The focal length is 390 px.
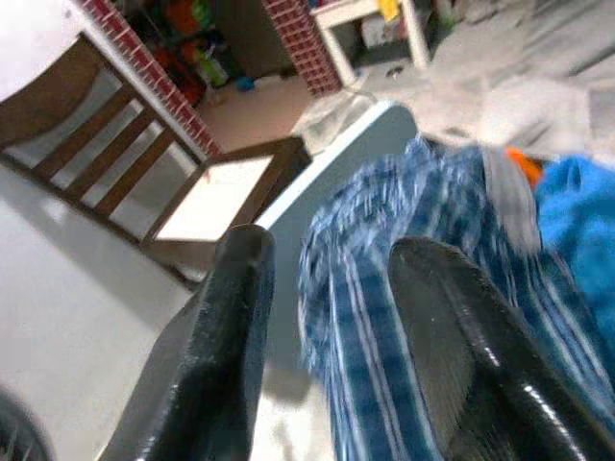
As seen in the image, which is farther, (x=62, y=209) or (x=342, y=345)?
(x=62, y=209)

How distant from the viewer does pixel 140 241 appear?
1.048m

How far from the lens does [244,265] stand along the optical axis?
0.075m

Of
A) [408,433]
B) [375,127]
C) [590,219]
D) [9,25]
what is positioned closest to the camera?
[408,433]

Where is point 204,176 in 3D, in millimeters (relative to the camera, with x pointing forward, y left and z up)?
(1121, 310, 153)

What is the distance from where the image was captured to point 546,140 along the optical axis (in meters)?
1.167

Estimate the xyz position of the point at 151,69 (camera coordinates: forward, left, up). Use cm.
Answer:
(117.4, 48.7, 48.5)

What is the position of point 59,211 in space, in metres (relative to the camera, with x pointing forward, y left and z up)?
(0.979, 0.642, 0.044)

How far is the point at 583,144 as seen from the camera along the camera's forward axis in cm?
109.3

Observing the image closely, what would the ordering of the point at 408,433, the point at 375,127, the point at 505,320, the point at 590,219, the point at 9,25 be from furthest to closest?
the point at 9,25 → the point at 375,127 → the point at 590,219 → the point at 408,433 → the point at 505,320

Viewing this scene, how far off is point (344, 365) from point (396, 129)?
0.409 metres

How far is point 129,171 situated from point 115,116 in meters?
0.155

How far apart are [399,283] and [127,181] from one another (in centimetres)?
108.6

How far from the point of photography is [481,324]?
63 mm

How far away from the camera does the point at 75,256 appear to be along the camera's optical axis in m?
1.008

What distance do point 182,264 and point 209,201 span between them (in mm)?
201

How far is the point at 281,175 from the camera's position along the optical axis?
91.7 cm

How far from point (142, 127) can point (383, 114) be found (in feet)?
2.720

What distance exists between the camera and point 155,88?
3.884 feet

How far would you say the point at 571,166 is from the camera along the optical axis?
0.980 feet

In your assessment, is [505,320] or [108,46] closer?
[505,320]

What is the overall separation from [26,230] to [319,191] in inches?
32.57

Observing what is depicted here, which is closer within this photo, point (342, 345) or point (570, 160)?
point (342, 345)
